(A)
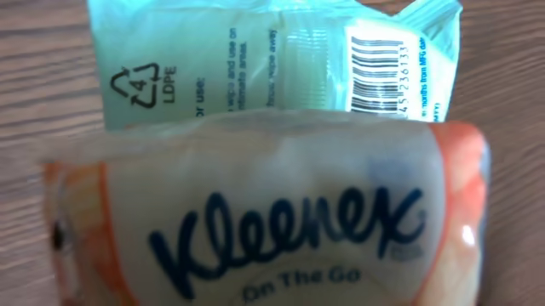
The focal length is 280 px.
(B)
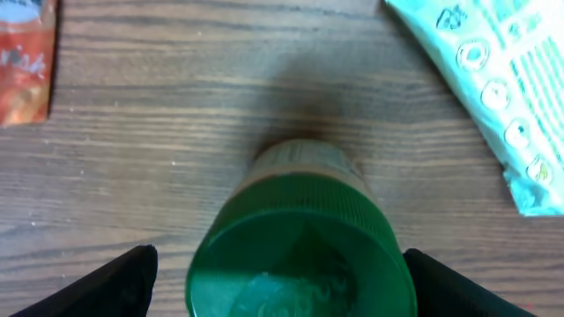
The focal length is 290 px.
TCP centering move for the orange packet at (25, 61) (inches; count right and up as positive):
(-5, 2)
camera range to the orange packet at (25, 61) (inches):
5
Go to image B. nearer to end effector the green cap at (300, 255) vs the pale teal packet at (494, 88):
green cap
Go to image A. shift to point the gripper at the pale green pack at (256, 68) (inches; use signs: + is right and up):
(0, 2)
